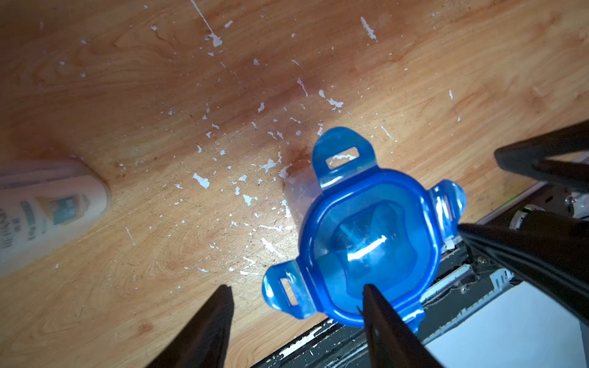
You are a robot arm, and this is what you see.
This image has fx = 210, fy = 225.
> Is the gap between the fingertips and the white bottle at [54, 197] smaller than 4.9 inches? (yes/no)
No
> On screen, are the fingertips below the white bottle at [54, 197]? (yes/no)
Yes
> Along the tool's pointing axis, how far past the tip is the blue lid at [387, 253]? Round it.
~2 centimeters
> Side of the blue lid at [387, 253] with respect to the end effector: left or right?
Right
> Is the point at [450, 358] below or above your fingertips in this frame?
Below
